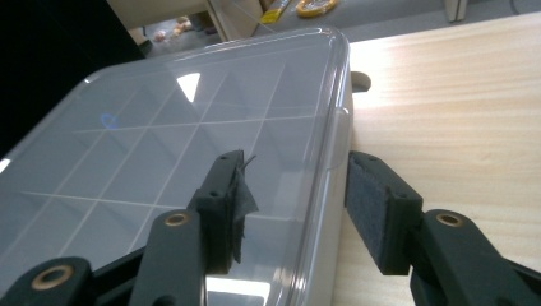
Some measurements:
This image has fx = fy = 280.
Pixel (x=334, y=116) appears at a camera distance of 0.16 metres.
Of pixel (x=121, y=32) and pixel (x=326, y=207), the camera is closer to pixel (x=326, y=207).
Measured from the camera, pixel (x=21, y=92) is 0.98 metres away.
The camera's distance to pixel (x=58, y=66) comes out to 1.07 metres.
Measured point to point, pixel (x=74, y=269) and pixel (x=326, y=207) are 0.10 metres apart.
By my estimate, pixel (x=74, y=269) is 0.06 metres from the camera.
